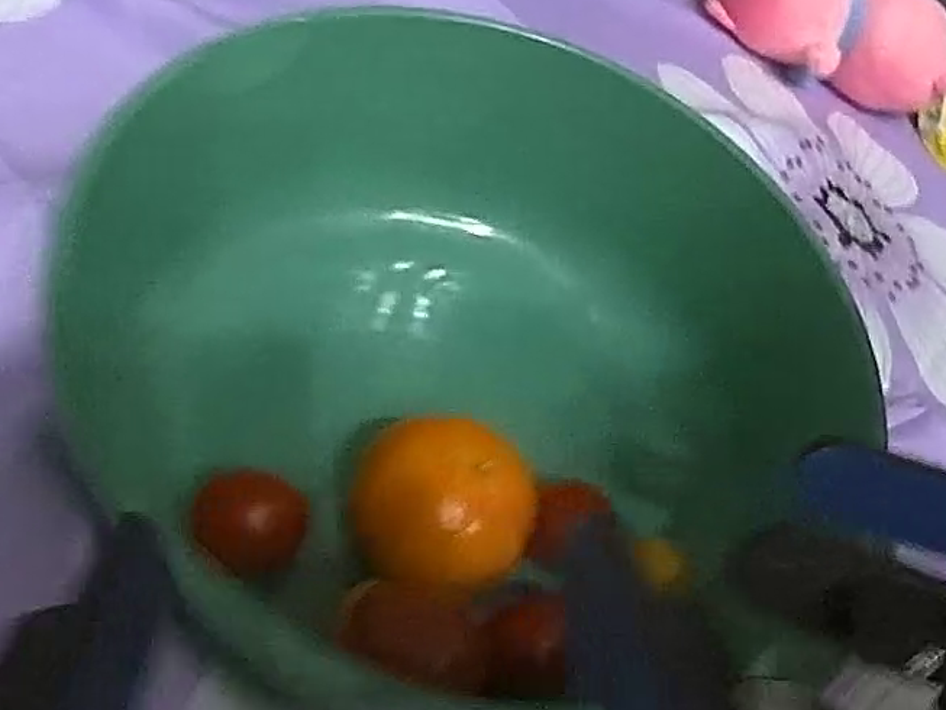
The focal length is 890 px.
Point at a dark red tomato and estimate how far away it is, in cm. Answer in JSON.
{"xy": [247, 519], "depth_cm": 20.4}
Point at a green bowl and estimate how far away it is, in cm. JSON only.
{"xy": [344, 225], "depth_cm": 28.3}
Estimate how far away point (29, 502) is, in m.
0.187
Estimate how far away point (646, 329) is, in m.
0.286
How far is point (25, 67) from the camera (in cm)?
31.5
